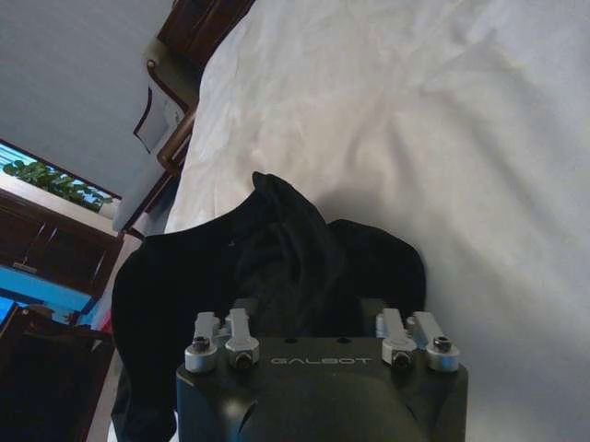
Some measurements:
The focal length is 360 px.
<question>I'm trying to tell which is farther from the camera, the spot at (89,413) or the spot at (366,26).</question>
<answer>The spot at (89,413).</answer>
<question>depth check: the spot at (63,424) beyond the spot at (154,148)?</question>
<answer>No.</answer>
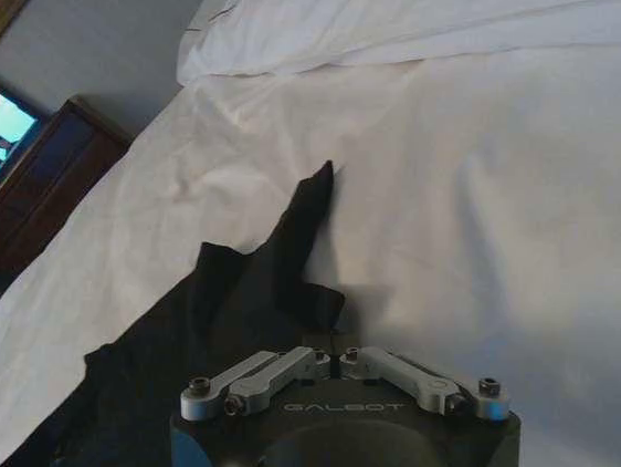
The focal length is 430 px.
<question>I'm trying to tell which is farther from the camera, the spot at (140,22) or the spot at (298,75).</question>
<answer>The spot at (140,22).</answer>
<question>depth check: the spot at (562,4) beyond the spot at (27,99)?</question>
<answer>No.</answer>
